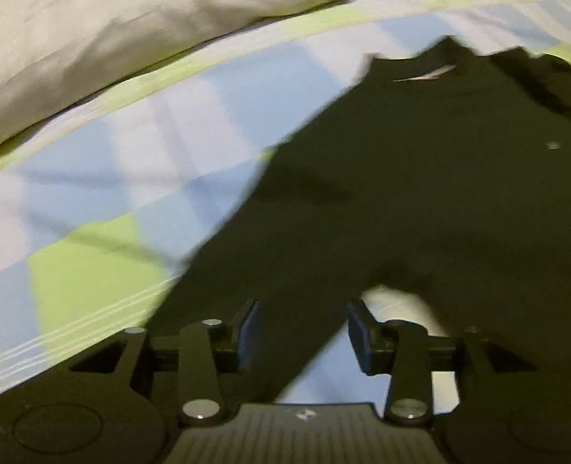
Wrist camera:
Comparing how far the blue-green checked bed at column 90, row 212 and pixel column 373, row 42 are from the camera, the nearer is the blue-green checked bed at column 90, row 212.
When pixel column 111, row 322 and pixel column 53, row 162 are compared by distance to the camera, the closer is pixel column 111, row 322.
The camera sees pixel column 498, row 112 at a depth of 38.0 cm.
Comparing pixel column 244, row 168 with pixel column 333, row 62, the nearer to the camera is pixel column 244, row 168.
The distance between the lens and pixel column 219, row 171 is 35.7 cm.
